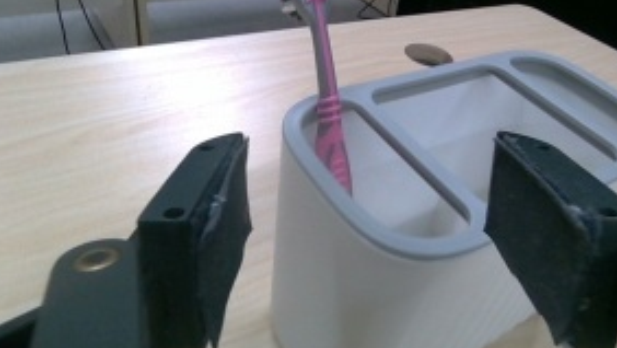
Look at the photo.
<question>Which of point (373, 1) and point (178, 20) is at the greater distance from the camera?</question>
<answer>It would be point (373, 1).</answer>
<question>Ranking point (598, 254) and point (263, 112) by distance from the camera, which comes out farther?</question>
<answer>Point (263, 112) is more distant.</answer>
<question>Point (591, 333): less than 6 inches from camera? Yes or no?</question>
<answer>Yes.</answer>
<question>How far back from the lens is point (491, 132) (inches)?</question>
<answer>It's roughly 9.4 inches from the lens.</answer>
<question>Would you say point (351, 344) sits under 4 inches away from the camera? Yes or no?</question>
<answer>No.</answer>
